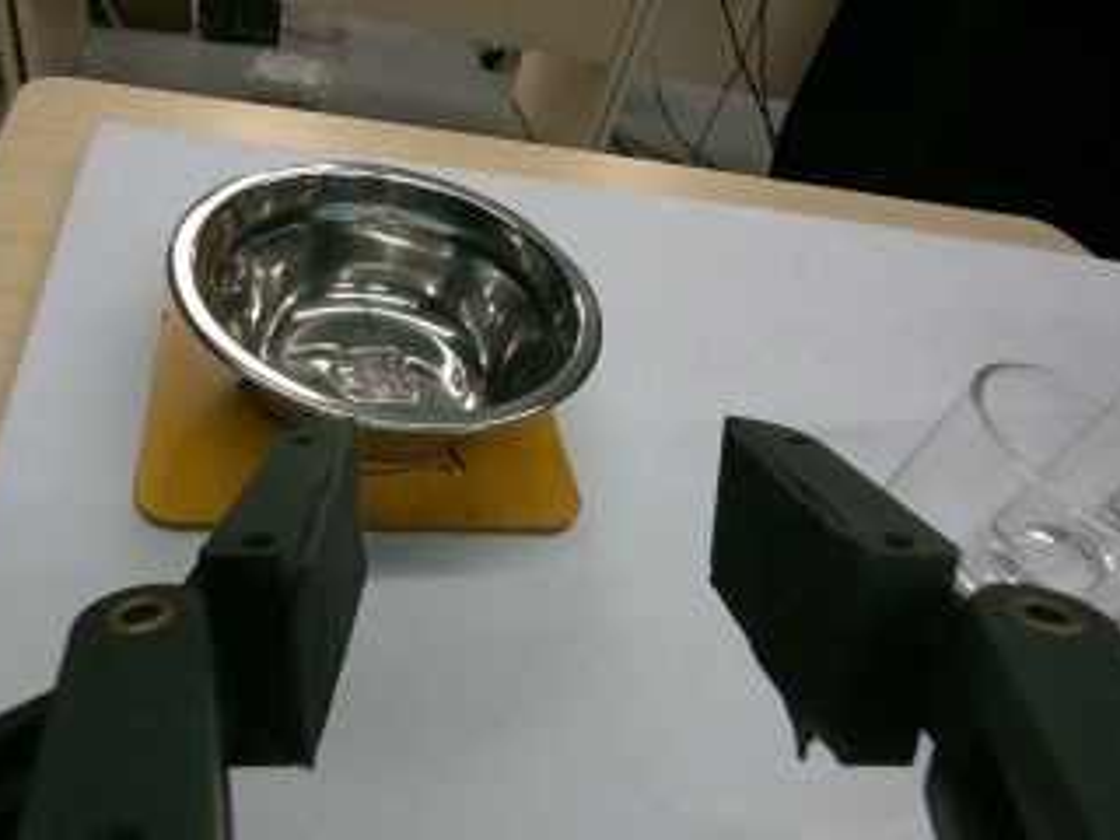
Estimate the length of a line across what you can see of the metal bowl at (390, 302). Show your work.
True size ≈ 13.3 cm
Opposite edges: (169, 251), (595, 352)
Size in pixels = √((595 − 169)² + (352 − 251)²) = 438 px
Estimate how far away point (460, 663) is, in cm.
21.0
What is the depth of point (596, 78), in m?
1.747
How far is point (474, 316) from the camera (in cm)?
28.9
